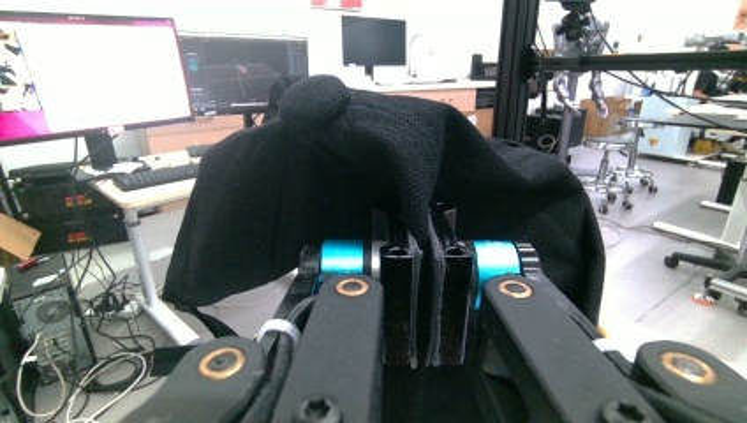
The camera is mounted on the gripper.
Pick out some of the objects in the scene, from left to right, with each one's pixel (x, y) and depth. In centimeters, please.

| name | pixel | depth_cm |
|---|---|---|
| black computer tower | [43, 298] | 118.1 |
| computer monitor | [62, 76] | 115.9 |
| black computer tower | [69, 214] | 211.2 |
| white desk | [131, 203] | 106.3 |
| black keyboard | [138, 180] | 120.1 |
| wooden cabinet | [203, 129] | 219.1 |
| computer monitor | [228, 74] | 157.5 |
| computer monitor | [369, 43] | 312.4 |
| wooden cabinet | [464, 99] | 335.9 |
| cardboard box | [483, 118] | 290.2 |
| black computer tower | [543, 134] | 351.4 |
| office chair | [603, 182] | 303.2 |
| office chair | [631, 171] | 319.6 |

